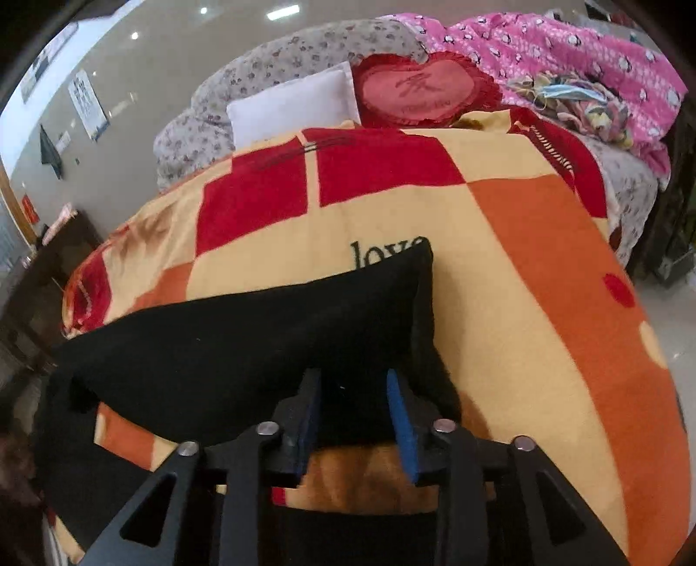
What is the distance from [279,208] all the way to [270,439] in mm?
186

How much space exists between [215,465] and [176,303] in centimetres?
17.2

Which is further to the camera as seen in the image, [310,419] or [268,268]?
[268,268]

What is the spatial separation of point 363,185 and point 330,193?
2.7 centimetres

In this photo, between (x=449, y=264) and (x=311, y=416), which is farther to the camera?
(x=449, y=264)

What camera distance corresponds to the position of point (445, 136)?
206mm

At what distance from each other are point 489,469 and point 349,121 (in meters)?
0.54

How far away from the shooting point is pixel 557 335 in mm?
108

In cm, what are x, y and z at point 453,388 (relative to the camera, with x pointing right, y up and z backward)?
(4.7, -3.6, -11.2)

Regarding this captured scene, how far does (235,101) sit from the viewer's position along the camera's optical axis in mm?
626

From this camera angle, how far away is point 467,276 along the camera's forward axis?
0.14 meters

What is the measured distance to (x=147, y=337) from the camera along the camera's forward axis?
174 millimetres

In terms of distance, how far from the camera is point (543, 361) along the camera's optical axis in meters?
0.10

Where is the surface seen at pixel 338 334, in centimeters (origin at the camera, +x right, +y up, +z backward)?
(-0.5, -1.2, -12.4)

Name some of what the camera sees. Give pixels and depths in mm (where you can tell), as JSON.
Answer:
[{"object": "red heart cushion", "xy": [417, 92], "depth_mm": 524}, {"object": "pants", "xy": [261, 339], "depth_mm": 146}, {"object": "white pillow", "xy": [291, 109], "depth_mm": 586}, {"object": "pink quilt", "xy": [566, 48]}]

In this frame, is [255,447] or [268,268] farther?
[268,268]

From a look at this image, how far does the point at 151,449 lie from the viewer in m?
0.13

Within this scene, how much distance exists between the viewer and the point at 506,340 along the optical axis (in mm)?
118
